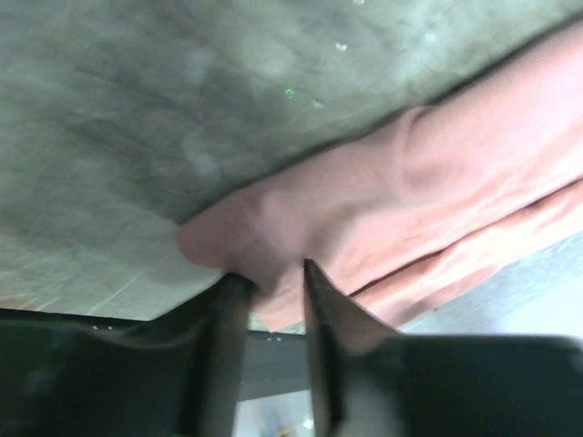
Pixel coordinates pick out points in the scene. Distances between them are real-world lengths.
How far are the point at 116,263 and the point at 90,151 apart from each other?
0.049m

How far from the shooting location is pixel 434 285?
0.804 feet

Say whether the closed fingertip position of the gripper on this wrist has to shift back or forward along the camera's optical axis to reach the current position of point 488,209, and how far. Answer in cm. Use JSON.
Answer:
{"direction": "forward", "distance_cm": 3.4}

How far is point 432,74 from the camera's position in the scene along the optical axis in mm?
103

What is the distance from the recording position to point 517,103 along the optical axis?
4.53 inches

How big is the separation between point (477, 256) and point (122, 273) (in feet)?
0.689

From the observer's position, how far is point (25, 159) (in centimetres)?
7.8

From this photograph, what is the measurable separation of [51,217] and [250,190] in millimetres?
54

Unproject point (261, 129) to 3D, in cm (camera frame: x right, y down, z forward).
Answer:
(-0.8, -2.5, 9.6)

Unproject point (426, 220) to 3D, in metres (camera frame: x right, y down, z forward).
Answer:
(0.062, 0.000, 0.160)

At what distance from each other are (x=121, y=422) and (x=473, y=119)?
121 mm

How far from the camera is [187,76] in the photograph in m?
0.077

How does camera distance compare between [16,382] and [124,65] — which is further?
[124,65]

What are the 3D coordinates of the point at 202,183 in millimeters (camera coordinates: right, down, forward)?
(-25, -11, 104)

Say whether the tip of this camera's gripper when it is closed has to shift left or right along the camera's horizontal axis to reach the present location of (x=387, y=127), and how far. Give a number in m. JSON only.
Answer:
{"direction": "right", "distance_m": 0.036}

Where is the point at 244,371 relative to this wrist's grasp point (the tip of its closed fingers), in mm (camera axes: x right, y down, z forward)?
(-29, 98, 123)

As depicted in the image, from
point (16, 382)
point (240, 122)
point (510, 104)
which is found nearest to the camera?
point (16, 382)

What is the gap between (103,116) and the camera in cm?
7.7

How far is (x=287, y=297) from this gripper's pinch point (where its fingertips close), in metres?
0.024

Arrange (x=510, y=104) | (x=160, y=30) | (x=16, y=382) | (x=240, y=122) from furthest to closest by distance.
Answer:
1. (x=510, y=104)
2. (x=240, y=122)
3. (x=160, y=30)
4. (x=16, y=382)

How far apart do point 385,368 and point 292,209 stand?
87 mm

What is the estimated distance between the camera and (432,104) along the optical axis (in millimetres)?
113

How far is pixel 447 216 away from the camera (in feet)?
0.537

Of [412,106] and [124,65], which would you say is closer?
[124,65]

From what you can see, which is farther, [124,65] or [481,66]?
[481,66]

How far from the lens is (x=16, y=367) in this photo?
3.1 cm

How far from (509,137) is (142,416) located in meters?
0.141
